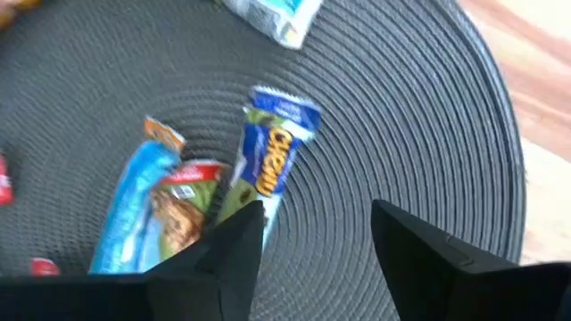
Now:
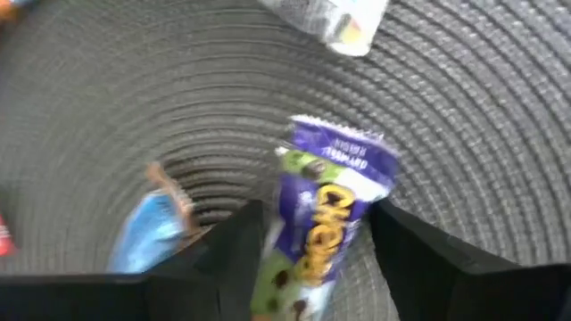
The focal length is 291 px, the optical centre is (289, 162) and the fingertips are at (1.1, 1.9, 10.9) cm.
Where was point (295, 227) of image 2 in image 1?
[255, 158]
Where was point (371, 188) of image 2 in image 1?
[303, 132]
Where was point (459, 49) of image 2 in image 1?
[359, 51]
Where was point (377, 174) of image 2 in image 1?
[307, 123]
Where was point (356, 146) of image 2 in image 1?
[294, 106]
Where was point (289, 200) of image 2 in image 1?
[250, 140]
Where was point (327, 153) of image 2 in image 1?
[275, 111]
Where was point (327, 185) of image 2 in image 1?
[275, 129]
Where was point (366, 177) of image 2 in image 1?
[300, 126]
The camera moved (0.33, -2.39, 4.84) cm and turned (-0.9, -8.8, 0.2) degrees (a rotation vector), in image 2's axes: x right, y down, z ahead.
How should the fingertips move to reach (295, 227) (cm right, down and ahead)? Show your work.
Same point in image 1: (255, 158)
Lens distortion: small
Without the rotation = (255, 158) rotated by (0.9, 8.8, -0.2) degrees = (300, 153)
Disparity in y = 153 − 227 = -74 px
Pixels from centre = 153 − 162 = -9 px
Depth = (focal length × move down − pixels from centre × move ahead) / disparity = (291 × (-2.39) − (-9) × 4.84) / (-74) = (-695.49 − (-43.56)) / (-74) = -651.93 / (-74) = 8.8 cm
Right of the camera = (x − centre x) × depth / focal length = (295 − 289) × 8.8 / 291 = 0.2 cm
Down from the camera = (y − centre y) × depth / focal length = (227 − 162) × 8.8 / 291 = 2.0 cm
Offset = (right, down, depth) − fingertips = (0.2, 2.0, 8.8) − (1.1, 1.9, 10.9) = (-0.9, 0.1, -2.1) cm
Between the fingers? yes
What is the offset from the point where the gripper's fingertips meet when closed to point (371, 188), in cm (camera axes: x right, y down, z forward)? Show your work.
Same point in image 1: (303, 132)
Lens distortion: small
Without the rotation = (303, 132) rotated by (0.9, 8.8, -0.2) degrees = (348, 127)
Disparity in y = 127 − 188 = -61 px
Pixels from centre = 127 − 162 = -35 px
Depth = (focal length × move down − pixels from centre × move ahead) / disparity = (291 × (-2.39) − (-35) × 4.84) / (-61) = (-695.49 − (-169.4)) / (-61) = -526.09 / (-61) = 8.6 cm
Right of the camera = (x − centre x) × depth / focal length = (371 − 289) × 8.6 / 291 = 2.4 cm
Down from the camera = (y − centre y) × depth / focal length = (188 − 162) × 8.6 / 291 = 0.8 cm
Offset = (right, down, depth) − fingertips = (2.4, 0.8, 8.6) − (1.1, 1.9, 10.9) = (1.3, -1.1, -2.3) cm
Between the fingers? no
